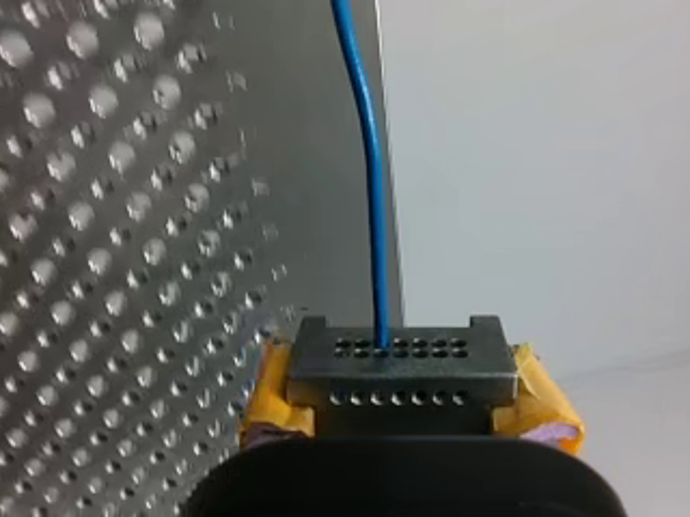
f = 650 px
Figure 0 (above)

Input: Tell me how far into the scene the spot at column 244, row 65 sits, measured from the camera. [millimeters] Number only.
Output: 219
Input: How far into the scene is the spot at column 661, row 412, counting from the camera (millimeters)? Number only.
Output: 1187
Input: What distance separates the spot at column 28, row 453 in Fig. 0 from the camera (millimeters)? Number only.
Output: 294
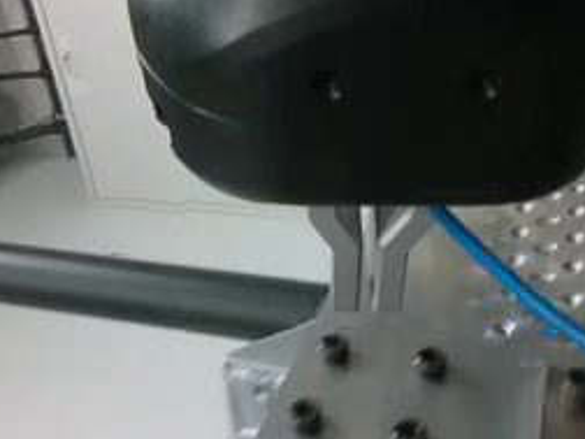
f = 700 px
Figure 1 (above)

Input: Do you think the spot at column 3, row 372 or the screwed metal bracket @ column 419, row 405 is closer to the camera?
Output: screwed metal bracket @ column 419, row 405
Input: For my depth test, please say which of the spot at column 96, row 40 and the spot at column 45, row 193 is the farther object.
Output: spot at column 45, row 193
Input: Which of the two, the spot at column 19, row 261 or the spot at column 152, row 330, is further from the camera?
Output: spot at column 152, row 330
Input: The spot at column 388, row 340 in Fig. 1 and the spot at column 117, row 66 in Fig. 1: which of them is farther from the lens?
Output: spot at column 117, row 66 in Fig. 1
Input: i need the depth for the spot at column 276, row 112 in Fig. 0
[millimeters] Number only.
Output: 229
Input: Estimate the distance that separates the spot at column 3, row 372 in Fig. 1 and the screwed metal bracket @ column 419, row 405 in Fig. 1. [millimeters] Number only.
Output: 1233
